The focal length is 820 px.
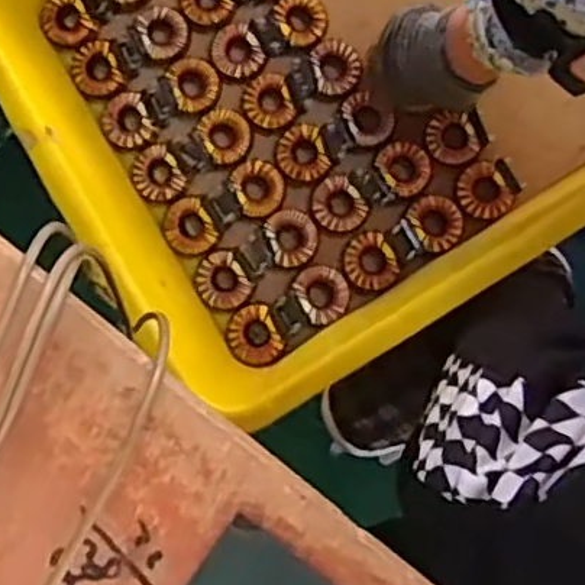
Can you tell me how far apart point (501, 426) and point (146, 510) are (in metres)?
0.164

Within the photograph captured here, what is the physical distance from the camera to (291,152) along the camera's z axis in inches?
26.64

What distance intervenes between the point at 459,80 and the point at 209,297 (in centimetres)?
27.5

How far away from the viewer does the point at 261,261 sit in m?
0.678

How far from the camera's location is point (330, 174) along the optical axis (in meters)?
0.674

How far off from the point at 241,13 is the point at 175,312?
259 mm

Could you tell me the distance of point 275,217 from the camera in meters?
0.677

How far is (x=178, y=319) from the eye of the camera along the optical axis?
68.3 centimetres

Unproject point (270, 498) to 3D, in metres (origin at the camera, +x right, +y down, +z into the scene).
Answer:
(-0.006, 0.059, 0.255)

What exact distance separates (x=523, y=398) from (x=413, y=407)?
0.967 feet

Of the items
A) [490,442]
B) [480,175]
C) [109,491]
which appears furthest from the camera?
[480,175]

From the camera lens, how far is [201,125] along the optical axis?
2.223ft

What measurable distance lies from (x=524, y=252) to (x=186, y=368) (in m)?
0.297

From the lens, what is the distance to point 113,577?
257mm

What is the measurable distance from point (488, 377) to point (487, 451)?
0.166 feet

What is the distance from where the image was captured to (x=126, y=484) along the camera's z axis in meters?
0.256

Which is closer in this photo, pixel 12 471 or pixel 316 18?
pixel 12 471

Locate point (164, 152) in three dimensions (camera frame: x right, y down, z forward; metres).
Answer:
(-0.107, -0.119, 0.680)

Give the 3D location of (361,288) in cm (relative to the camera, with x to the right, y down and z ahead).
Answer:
(5.7, -0.5, 67.3)

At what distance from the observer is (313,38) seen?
672 millimetres

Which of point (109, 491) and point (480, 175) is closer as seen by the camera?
point (109, 491)

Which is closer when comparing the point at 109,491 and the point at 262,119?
the point at 109,491

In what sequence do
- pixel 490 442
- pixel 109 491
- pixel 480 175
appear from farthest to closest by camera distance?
pixel 480 175 > pixel 490 442 > pixel 109 491
